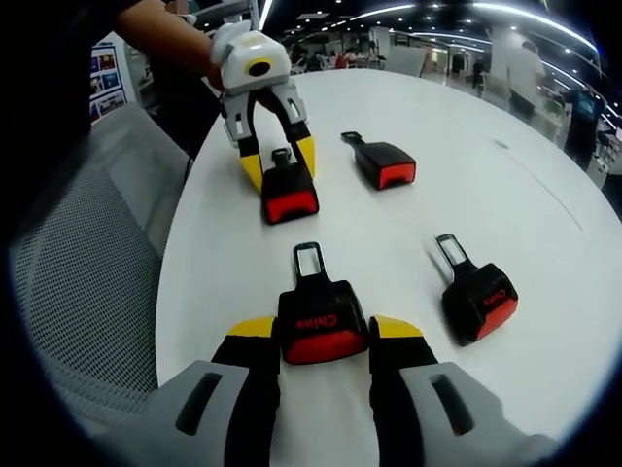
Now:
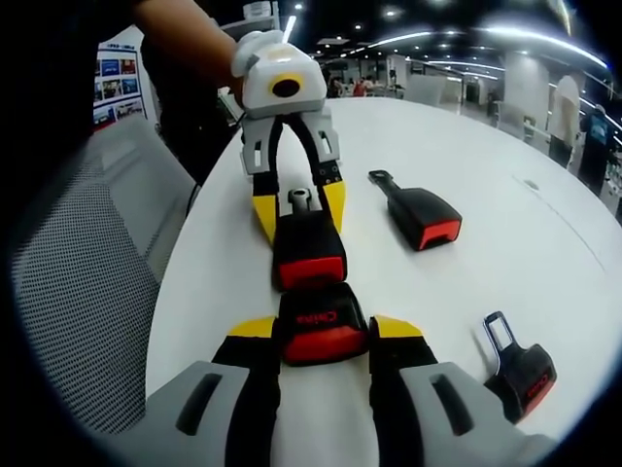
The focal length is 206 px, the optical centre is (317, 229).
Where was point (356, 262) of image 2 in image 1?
[327, 201]
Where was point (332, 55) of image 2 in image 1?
[313, 29]
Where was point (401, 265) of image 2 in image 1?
[366, 202]
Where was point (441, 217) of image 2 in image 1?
[396, 160]
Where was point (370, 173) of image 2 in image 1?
[342, 134]
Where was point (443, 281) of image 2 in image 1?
[402, 213]
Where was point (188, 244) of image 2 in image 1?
[187, 206]
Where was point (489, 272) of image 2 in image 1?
[447, 209]
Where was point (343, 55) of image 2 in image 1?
[324, 29]
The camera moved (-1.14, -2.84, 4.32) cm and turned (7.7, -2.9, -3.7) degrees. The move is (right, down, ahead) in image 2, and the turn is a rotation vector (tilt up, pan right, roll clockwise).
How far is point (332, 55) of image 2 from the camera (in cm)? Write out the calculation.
Same point in image 1: (313, 29)
Lens distortion: too large to triangulate
Estimated depth ≈ 483.8 cm
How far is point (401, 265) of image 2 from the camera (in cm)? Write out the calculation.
Same point in image 1: (366, 202)
Lens distortion: too large to triangulate
Estimated depth ≈ 16.5 cm
